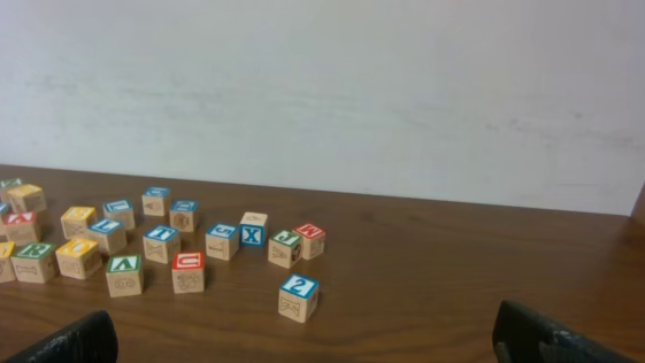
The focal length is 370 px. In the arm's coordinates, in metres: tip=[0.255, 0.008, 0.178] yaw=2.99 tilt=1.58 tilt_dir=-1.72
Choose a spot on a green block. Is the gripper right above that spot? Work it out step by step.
Green block: at (122, 263)
Going straight down, the gripper lands: below the image
Error right in the image: about -0.166 m
Error up in the image: about 0.240 m
Image right, in the arm's axes = (cos(yaw), sin(yaw)) = (cos(2.99), sin(2.99)) = (-0.989, 0.151)
Image up, in the arm's axes = (-sin(yaw), cos(yaw)) = (-0.151, -0.989)
Move = error right * image right + error up * image up = -0.166 * (-0.989, 0.151) + 0.240 * (-0.151, -0.989) = (0.128, -0.262) m
New position = tip + move = (0.255, 0.008) + (0.128, -0.262) = (0.383, -0.254) m
Distance to move = sqrt(0.128^2 + (-0.262)^2) = 0.292 m
Lined up (within 0.02 m)? 0.292 >= 0.02, so no
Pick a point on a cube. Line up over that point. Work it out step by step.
Cube: at (298, 291)
Going straight down, the gripper lands: below the image
Error right in the image: about 0.010 m
Error up in the image: about 0.216 m
Image right, in the arm's axes = (cos(yaw), sin(yaw)) = (cos(2.99), sin(2.99)) = (-0.989, 0.151)
Image up, in the arm's axes = (-sin(yaw), cos(yaw)) = (-0.151, -0.989)
Move = error right * image right + error up * image up = 0.010 * (-0.989, 0.151) + 0.216 * (-0.151, -0.989) = (-0.043, -0.212) m
New position = tip + move = (0.255, 0.008) + (-0.043, -0.212) = (0.212, -0.204) m
Distance to move = sqrt((-0.043)^2 + (-0.212)^2) = 0.216 m
Lined up to begin with (within 0.02 m)? 0.216 >= 0.02, so no
